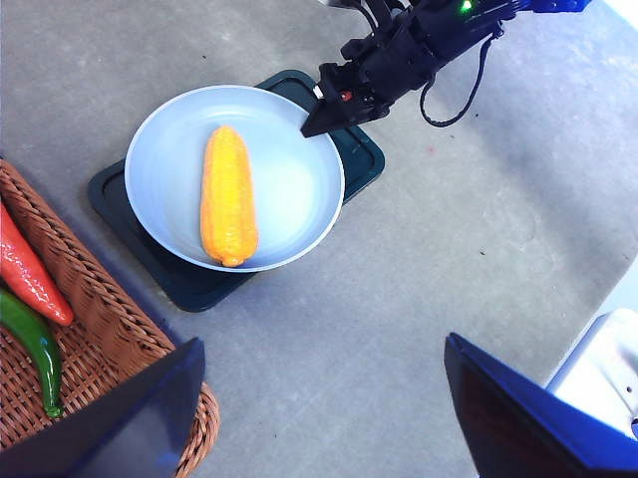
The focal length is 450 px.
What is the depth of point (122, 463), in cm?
8.3
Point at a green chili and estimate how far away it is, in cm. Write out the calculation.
Position in the image: (35, 349)
Endpoints: (7, 290), (59, 394)
Span in the image = √((59 − 7)² + (394 − 290)²) = 116 px
Actual span ≈ 8.7 cm
Distance from the camera = focal length × actual span ÷ span in the image = 450 × 8.7 ÷ 116 = 33.7 cm
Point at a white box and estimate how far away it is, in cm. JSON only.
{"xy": [608, 369], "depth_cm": 46.5}
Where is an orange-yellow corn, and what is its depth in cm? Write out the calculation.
Position in the image: (227, 195)
Endpoints: (201, 196), (253, 196)
Span in the image = 253 − 201 = 52 px
Actual span ≈ 4.6 cm
Distance from the camera = focal length × actual span ÷ span in the image = 450 × 4.6 ÷ 52 = 39.8 cm
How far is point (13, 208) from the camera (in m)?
0.349
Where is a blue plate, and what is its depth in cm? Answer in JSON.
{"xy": [168, 148], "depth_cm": 44.1}
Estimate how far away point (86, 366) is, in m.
0.354
